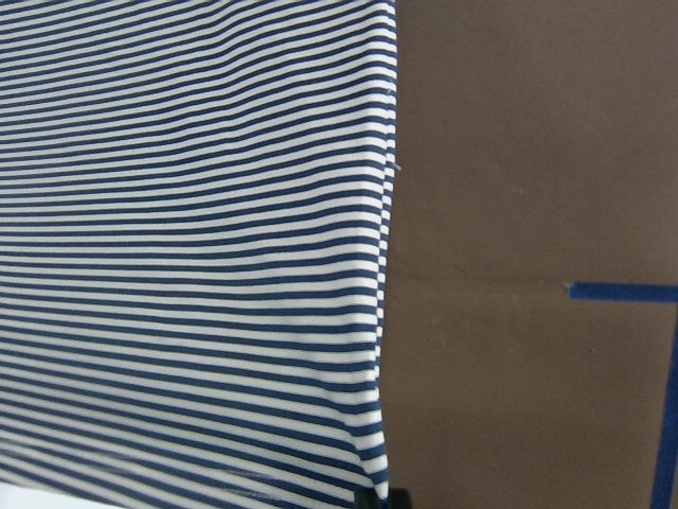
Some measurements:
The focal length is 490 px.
<question>Could you estimate how far the spot at (274, 159) is from the camera, in centimetres?</question>
<answer>21.8 cm.</answer>
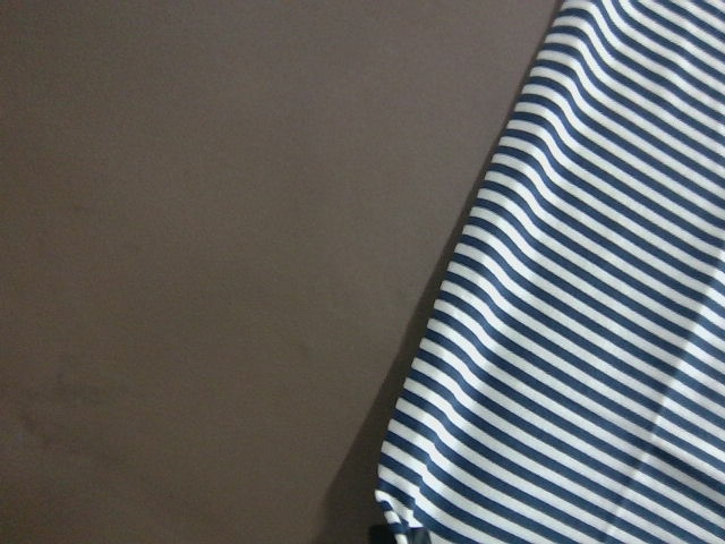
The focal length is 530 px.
<question>Could you estimate how far the spot at (546, 375) is from the camera, in centimetres?</question>
<answer>17.3 cm.</answer>
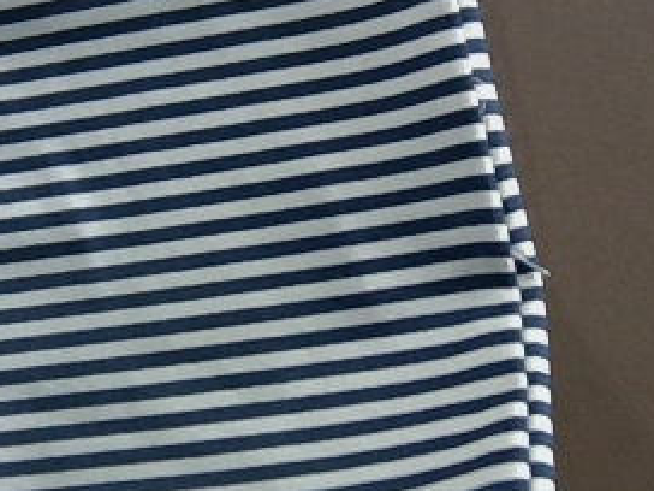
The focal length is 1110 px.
<question>Could you estimate how far the spot at (621, 155) is from the camera, in centimetres?</question>
<answer>21.5 cm.</answer>
